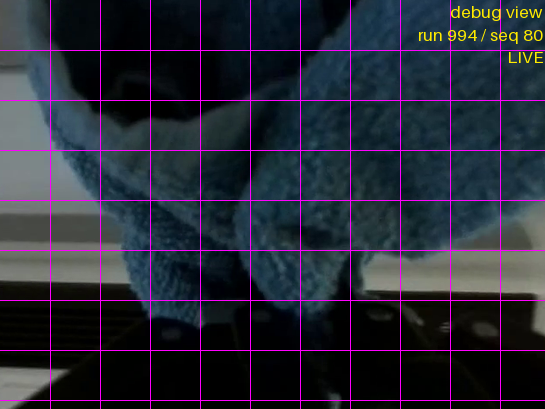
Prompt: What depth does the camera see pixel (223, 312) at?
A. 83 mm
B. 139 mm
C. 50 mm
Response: B. 139 mm

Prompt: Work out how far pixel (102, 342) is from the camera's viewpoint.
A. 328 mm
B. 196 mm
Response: A. 328 mm

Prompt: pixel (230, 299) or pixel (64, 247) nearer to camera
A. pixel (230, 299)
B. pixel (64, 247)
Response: A. pixel (230, 299)

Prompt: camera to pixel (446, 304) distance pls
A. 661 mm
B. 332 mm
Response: B. 332 mm

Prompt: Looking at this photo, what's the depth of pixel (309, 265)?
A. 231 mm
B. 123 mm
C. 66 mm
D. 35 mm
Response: B. 123 mm

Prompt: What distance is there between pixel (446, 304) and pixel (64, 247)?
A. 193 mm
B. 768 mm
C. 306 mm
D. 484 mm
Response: A. 193 mm

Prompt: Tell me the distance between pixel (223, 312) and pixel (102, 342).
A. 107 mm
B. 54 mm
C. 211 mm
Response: C. 211 mm

